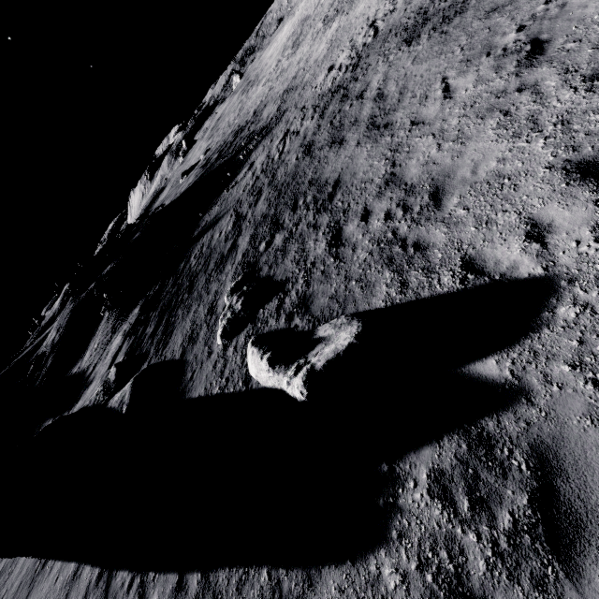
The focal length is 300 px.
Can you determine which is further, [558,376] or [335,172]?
[335,172]

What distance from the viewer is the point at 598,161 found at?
4.62 meters

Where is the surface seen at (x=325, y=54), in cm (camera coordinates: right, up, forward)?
(194, 1841, 2253)

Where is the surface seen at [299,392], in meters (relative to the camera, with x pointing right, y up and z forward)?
(0.01, -1.77, 5.68)

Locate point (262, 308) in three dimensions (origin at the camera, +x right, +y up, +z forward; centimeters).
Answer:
(-114, -27, 920)

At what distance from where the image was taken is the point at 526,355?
4.03 meters

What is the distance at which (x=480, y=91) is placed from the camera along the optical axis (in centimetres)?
740

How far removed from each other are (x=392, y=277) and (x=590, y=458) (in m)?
4.00

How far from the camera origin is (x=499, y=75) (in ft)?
23.6

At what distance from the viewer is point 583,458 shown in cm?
320

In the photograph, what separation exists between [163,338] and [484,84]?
14.3m

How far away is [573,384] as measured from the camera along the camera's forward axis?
356 cm

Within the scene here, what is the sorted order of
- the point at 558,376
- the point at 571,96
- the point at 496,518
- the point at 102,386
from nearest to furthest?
the point at 496,518 < the point at 558,376 < the point at 571,96 < the point at 102,386

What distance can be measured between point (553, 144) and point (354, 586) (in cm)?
768

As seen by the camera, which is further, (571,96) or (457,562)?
(571,96)

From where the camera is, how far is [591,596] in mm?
2730

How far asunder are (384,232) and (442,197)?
143 centimetres

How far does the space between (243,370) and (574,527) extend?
264 inches

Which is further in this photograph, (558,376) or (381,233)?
(381,233)

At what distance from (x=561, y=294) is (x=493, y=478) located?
2.60m

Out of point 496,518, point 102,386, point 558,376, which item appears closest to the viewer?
point 496,518

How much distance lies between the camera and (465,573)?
3.36 meters

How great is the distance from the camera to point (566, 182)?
481 centimetres
